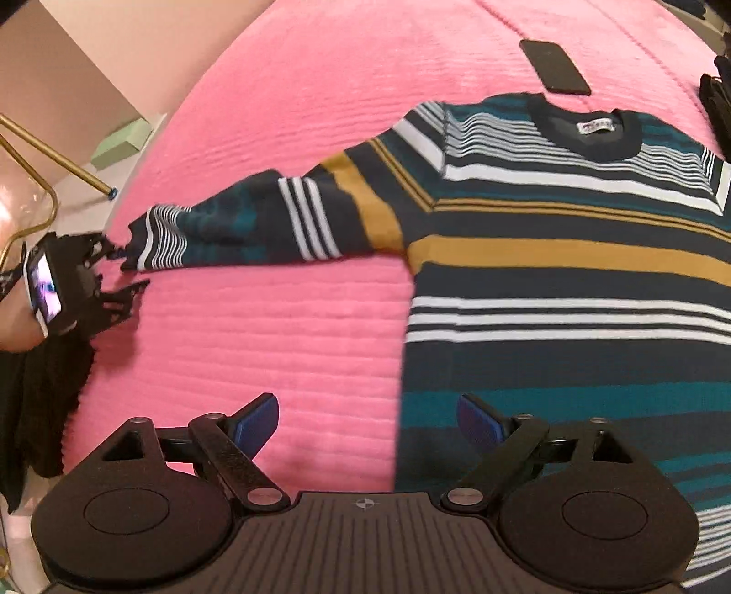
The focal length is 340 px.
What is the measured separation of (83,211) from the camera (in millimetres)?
616

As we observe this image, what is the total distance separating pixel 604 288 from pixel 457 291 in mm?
140

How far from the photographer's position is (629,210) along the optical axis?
25.9cm

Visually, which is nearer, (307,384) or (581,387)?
(581,387)

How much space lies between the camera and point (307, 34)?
0.56m

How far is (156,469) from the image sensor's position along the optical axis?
0.198 feet

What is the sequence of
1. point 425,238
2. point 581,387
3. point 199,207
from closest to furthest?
point 581,387 → point 425,238 → point 199,207

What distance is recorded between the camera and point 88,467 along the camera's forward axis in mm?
54

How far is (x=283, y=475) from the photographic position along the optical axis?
0.28 m

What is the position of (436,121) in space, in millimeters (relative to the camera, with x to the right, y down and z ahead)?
(91, -214, 343)

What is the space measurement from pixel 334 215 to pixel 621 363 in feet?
0.98

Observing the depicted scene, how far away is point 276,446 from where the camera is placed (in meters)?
0.30

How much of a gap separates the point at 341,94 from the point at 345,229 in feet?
0.89

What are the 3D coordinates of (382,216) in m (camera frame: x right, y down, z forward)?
(0.025, -0.088, 0.319)

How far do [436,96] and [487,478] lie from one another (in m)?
0.47

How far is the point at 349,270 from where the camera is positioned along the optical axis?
1.104 feet

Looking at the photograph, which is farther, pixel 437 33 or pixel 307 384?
pixel 437 33

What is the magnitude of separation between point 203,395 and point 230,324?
0.08m

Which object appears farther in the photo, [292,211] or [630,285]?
[292,211]

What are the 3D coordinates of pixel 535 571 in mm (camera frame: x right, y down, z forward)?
(28, 41, 36)

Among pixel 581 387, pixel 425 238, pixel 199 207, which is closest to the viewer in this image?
pixel 581 387

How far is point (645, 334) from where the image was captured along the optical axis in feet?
0.73

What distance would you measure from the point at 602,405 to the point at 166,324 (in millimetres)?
472
